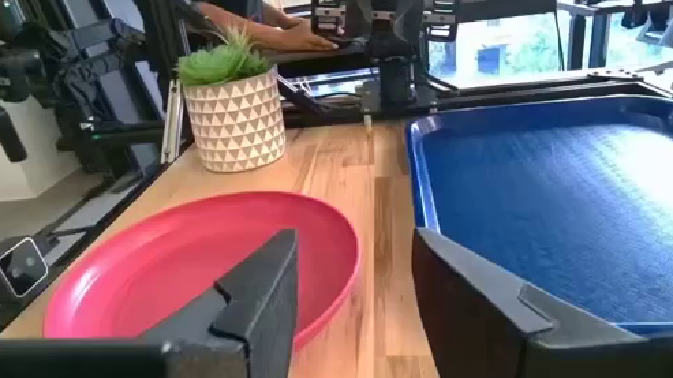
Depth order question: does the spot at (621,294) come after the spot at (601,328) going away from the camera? yes
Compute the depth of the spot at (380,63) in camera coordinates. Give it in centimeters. 71 cm
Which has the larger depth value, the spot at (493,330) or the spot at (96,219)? the spot at (96,219)
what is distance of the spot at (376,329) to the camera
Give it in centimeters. 33 cm
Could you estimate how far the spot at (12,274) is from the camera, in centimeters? 40 cm
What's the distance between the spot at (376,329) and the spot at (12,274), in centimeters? 33 cm
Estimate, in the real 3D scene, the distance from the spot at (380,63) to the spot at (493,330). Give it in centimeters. 68 cm
